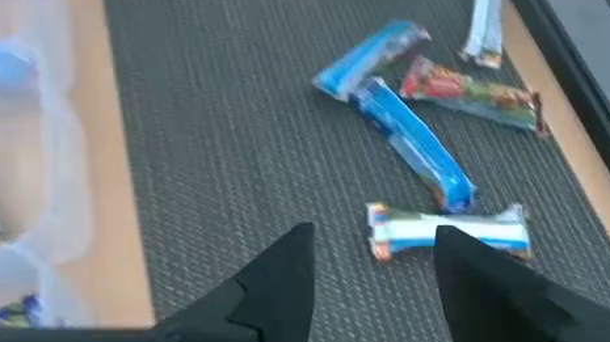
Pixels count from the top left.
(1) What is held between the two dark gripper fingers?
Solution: nothing, the gripper is open
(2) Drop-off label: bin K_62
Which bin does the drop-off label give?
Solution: bin K_62
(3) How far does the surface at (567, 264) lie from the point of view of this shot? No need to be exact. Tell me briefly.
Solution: Roughly 13 inches from the viewpoint.
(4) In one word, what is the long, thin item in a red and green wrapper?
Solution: bar
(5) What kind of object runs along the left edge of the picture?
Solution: a translucent plastic container
